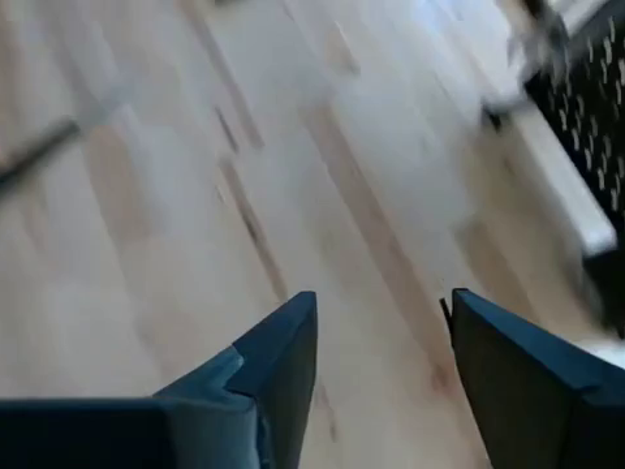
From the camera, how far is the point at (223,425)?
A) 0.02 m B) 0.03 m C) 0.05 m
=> C
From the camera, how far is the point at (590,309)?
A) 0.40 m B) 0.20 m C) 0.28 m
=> A
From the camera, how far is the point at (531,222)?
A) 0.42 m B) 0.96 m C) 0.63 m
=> A
